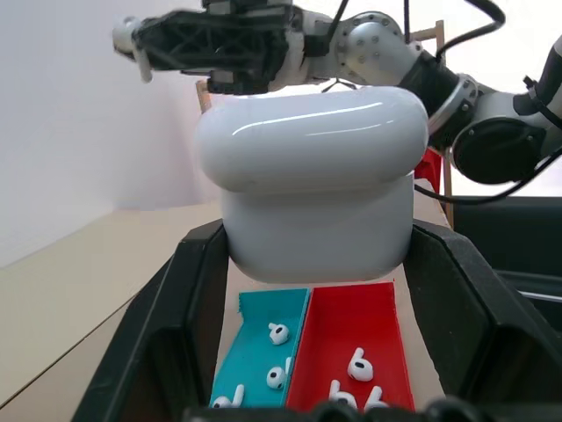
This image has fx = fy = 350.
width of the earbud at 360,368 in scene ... 15 millimetres
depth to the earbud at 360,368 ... 237 millimetres
